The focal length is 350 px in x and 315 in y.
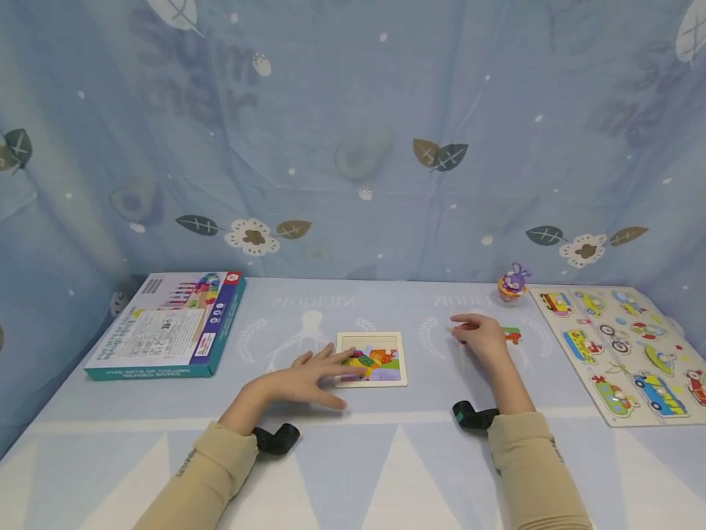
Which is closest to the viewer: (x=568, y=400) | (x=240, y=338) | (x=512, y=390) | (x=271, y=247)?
(x=512, y=390)

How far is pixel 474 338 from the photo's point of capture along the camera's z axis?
515 mm

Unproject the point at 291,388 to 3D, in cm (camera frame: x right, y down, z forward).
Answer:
(-7.6, 17.0, 43.8)

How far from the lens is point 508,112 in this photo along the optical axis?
18.81 inches

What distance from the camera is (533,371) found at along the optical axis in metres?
0.533

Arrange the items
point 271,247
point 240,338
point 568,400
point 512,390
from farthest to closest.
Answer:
1. point 271,247
2. point 240,338
3. point 568,400
4. point 512,390

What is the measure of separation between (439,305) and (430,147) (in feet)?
1.043

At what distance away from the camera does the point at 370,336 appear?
59.1 cm

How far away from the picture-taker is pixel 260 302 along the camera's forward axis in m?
0.671

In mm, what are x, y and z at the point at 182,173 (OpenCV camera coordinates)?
(-263, -158, 563)

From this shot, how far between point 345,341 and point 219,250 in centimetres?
30.6

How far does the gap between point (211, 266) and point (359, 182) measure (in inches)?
13.99

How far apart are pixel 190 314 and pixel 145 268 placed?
212 mm

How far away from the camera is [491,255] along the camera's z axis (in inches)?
25.83

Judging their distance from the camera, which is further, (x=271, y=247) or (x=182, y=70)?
(x=271, y=247)

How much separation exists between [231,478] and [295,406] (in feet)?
0.417

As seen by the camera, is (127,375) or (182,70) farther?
(127,375)

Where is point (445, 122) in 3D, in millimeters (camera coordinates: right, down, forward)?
(133, -227, 490)

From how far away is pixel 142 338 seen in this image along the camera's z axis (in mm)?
554

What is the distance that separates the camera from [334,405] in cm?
44.8

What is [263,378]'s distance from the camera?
1.475ft

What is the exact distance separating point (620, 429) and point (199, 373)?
1.975 feet

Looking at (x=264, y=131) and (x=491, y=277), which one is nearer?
(x=264, y=131)
